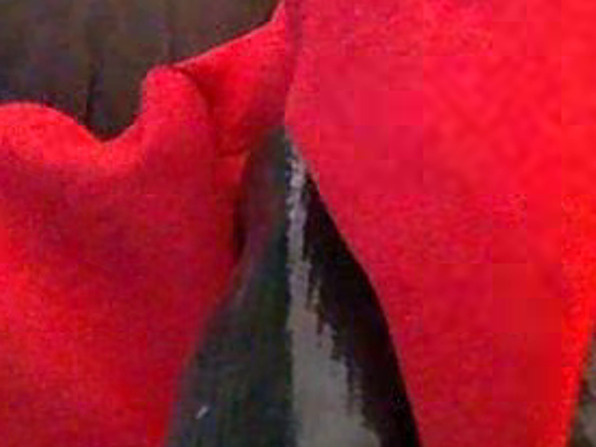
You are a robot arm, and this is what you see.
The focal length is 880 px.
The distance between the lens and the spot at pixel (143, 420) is 0.088 metres.
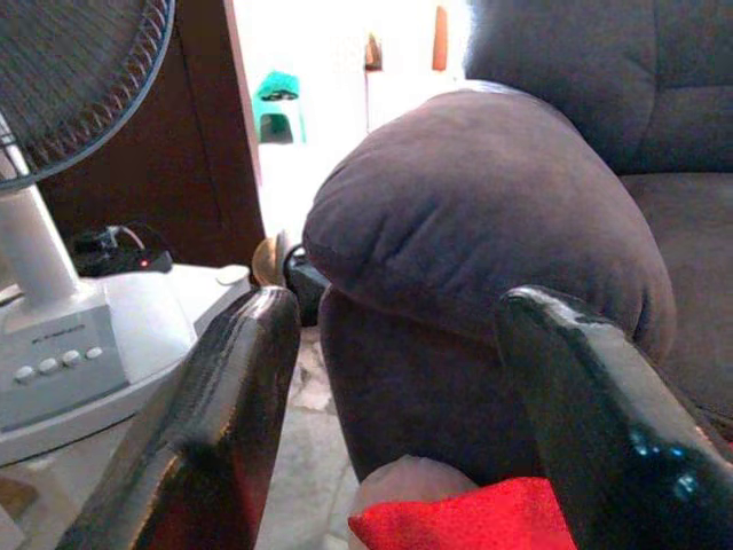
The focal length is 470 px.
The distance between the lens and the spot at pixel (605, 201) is 0.315 metres.
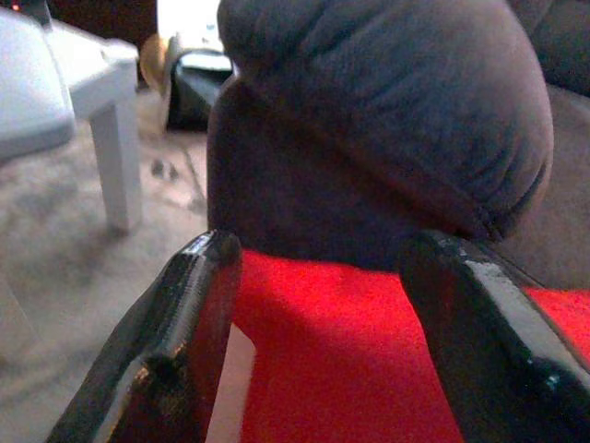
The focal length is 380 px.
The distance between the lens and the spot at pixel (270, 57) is 0.211 metres.
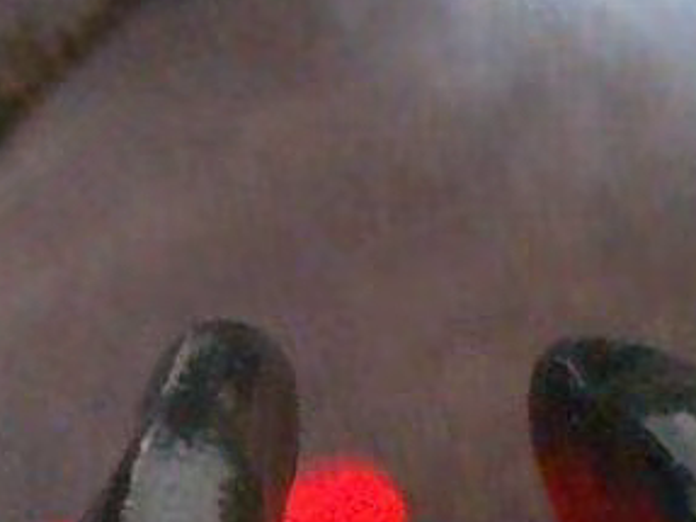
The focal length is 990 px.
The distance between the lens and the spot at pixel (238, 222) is 0.273 metres.
